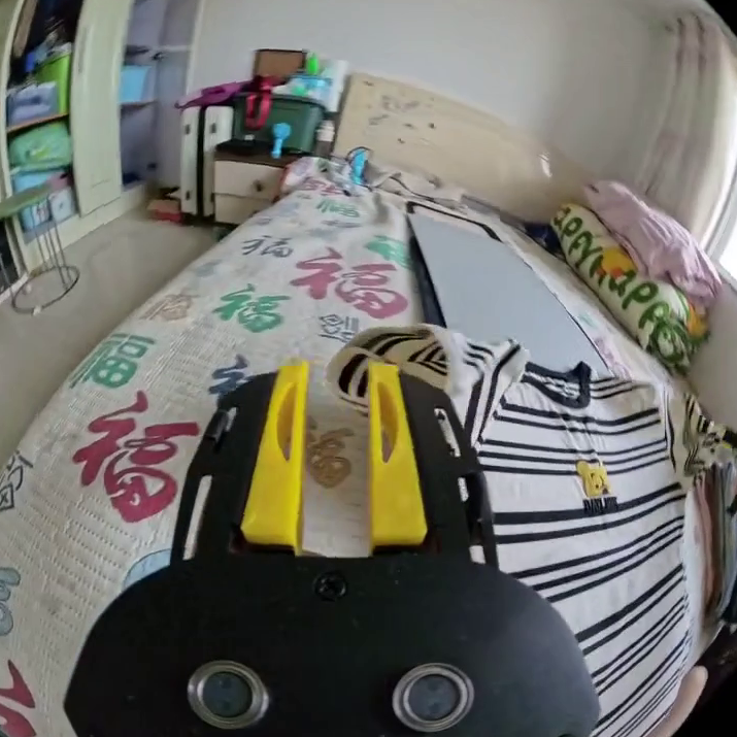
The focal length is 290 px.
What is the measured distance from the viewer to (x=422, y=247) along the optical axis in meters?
1.108

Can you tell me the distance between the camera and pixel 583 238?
1.890m

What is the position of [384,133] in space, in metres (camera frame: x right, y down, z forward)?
(0.211, -2.196, 2.199)

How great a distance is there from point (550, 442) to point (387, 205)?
4.981 ft

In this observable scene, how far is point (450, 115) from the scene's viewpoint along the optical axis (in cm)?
206.9

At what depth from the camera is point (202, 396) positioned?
0.425 metres

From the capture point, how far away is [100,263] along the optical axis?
1663 mm

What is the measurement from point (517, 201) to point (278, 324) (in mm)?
3065

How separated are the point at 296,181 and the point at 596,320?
82.44 inches

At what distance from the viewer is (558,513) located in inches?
16.49

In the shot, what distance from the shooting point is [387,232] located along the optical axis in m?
1.157

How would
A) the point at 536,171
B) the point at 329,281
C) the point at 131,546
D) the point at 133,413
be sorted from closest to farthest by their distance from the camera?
the point at 131,546, the point at 133,413, the point at 329,281, the point at 536,171

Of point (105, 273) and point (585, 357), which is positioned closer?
point (585, 357)

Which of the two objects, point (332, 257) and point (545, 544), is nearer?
point (545, 544)

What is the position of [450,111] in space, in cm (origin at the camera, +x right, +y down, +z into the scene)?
(85.2, -239.7, 204.5)

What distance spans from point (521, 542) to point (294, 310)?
0.636 meters

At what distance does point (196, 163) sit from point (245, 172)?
0.655 metres

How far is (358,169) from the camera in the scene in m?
1.911

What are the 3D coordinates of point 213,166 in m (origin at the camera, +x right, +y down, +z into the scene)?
(-1.349, -1.826, 1.982)

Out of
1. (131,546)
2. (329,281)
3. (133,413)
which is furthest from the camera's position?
(329,281)

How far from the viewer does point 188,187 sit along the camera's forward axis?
6.887 ft

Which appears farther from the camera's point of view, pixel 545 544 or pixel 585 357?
pixel 585 357

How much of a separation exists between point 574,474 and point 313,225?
1.159 meters
